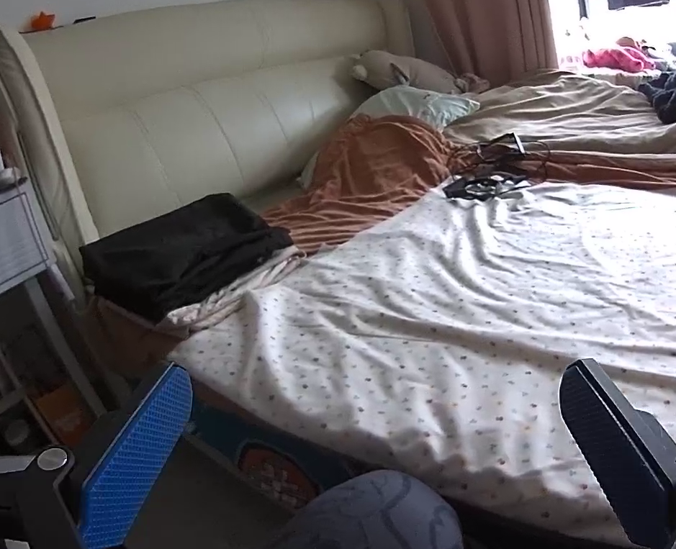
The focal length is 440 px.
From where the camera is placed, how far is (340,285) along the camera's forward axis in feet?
2.27

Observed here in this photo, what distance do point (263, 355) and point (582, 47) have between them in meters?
1.90

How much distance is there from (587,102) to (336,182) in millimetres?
941

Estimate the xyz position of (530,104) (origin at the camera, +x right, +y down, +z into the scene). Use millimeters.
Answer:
(666, -587, 1369)

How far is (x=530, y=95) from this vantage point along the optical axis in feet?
4.62

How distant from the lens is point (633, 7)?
1437 millimetres

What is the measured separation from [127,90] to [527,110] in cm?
126.6

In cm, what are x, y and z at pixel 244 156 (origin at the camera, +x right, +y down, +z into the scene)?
(-28.7, -35.3, 129.8)

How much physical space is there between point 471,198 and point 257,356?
0.64 metres

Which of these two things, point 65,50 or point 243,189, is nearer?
point 65,50

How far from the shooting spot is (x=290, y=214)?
1093 mm

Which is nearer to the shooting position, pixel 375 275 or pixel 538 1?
pixel 375 275

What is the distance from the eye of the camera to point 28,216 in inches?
29.38

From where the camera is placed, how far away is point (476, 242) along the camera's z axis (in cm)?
74.9

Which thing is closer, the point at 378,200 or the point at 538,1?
the point at 378,200

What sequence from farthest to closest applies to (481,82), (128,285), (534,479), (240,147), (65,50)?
(481,82) > (240,147) > (65,50) > (128,285) > (534,479)

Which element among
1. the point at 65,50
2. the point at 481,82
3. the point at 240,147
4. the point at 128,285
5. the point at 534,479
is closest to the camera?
the point at 534,479

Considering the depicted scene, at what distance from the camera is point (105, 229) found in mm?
1011

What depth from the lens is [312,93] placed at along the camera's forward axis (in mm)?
1475

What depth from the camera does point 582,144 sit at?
1.03 metres

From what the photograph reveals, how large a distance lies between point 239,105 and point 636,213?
1.13 metres

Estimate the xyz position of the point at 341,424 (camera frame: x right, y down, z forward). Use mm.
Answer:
(2, 148, 422)

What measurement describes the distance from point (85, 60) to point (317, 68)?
86.2 centimetres
